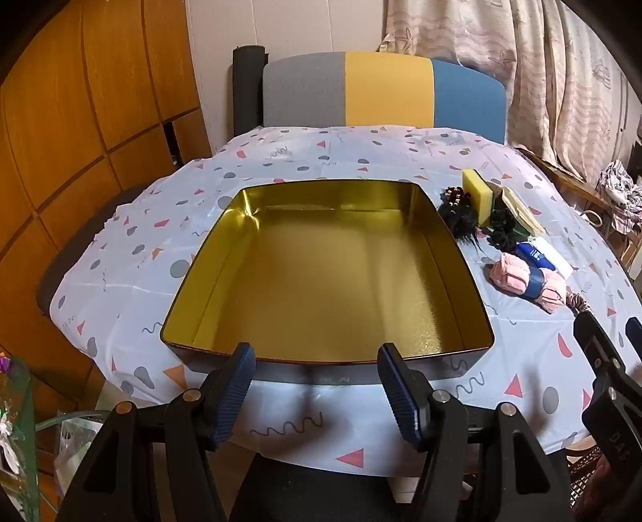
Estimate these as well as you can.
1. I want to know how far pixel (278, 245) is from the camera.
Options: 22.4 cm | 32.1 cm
32.1 cm
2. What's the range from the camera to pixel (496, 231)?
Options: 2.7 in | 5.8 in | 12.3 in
12.3 in
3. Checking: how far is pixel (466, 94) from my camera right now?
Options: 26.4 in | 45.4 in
26.4 in
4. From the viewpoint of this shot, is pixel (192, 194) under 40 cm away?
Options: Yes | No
No
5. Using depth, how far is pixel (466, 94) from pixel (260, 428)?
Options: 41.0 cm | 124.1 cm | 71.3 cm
124.1 cm
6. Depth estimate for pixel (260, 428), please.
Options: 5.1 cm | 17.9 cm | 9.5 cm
17.9 cm
